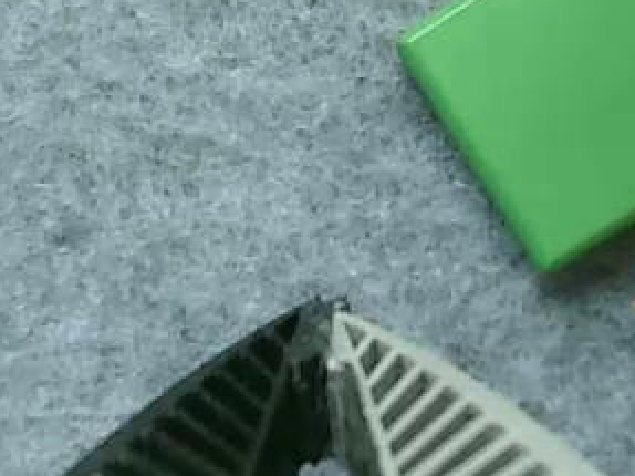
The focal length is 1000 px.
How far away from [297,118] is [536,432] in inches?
2.21

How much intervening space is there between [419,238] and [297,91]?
26 mm

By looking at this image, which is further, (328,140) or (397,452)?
(328,140)

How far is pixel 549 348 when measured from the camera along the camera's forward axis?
130 millimetres

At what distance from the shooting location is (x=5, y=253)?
0.464 feet

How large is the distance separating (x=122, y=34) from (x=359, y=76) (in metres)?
0.033

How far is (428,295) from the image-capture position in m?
0.132

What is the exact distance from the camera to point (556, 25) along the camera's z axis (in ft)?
0.395

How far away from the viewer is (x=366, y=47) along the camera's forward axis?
0.133 m

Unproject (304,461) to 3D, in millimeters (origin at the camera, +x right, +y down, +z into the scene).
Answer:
(-2, 27, 122)

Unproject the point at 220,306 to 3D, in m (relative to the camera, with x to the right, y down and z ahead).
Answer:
(-0.013, 0.009, 0.137)

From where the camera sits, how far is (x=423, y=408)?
0.105 m

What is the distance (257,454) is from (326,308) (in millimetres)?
33

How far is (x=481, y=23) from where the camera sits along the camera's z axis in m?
0.122

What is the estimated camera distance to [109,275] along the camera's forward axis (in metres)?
0.139

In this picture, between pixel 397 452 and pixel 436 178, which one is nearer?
pixel 397 452

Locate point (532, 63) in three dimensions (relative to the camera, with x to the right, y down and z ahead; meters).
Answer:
(0.026, -0.021, 0.121)

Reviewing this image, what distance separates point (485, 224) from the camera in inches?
5.15

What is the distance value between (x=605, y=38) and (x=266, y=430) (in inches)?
2.42
